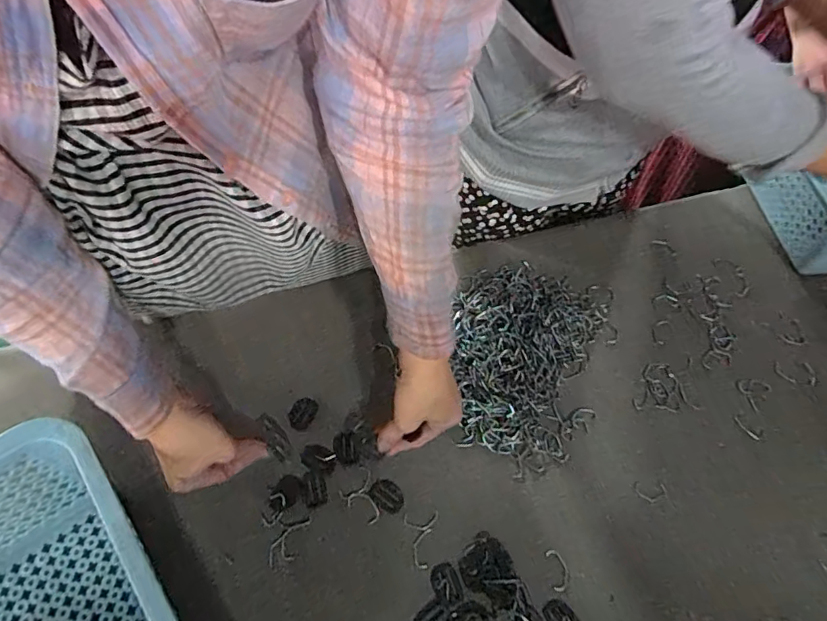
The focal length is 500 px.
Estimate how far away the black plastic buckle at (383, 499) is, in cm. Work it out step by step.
Opposite edges: (375, 481), (399, 510)
Real span ≈ 3.8 cm
Span in pixels = √((399 - 375)² + (510 - 481)²) = 38 px
Distance from the camera = focal length × real span / span in pixels = 500 × 3.8 / 38 = 50.0 cm
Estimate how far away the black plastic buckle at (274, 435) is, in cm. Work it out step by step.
Opposite edges: (262, 414), (287, 461)
Real span ≈ 5.5 cm
Span in pixels = √((287 - 262)² + (461 - 414)²) = 53 px
Distance from the camera = focal length × real span / span in pixels = 500 × 5.5 / 53 = 51.9 cm
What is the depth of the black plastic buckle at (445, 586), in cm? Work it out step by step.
Opposite edges: (437, 564), (454, 605)
Real span ≈ 4.0 cm
Span in pixels = √((454 - 437)² + (605 - 564)²) = 44 px
Distance from the camera = focal length × real span / span in pixels = 500 × 4.0 / 44 = 45.5 cm
